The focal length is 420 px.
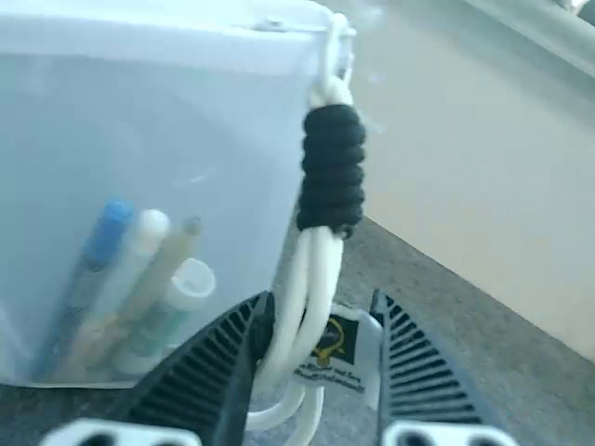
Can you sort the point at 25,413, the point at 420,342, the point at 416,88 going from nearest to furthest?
the point at 420,342 → the point at 25,413 → the point at 416,88

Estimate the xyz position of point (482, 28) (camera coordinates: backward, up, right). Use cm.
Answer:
(-39.8, 18.4, 16.5)

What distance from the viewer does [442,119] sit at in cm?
44.5

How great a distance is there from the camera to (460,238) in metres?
0.496

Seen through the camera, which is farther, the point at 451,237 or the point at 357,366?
the point at 451,237

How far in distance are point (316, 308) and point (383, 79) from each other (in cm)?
38.7

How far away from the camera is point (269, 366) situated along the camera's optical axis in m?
0.107

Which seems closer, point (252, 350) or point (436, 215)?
point (252, 350)

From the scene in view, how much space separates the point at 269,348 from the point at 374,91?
39.0 centimetres

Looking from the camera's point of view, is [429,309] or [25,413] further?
[429,309]

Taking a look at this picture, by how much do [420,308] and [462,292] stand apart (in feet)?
0.276

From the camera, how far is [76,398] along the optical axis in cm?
22.0

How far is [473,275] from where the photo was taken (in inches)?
19.91

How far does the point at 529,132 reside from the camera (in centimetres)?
43.2

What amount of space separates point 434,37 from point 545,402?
1.183 feet

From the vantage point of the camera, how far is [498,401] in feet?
1.185

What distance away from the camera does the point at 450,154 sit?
1.509 ft

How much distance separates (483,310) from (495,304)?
0.032 metres

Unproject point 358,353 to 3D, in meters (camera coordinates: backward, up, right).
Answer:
(-0.102, -0.032, 0.012)

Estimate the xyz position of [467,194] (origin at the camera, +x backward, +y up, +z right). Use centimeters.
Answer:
(-47.4, 3.2, 17.9)

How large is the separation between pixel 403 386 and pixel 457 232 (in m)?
0.440

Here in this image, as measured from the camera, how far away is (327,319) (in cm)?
10.6

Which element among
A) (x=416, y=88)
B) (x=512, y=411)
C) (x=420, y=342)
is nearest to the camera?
(x=420, y=342)
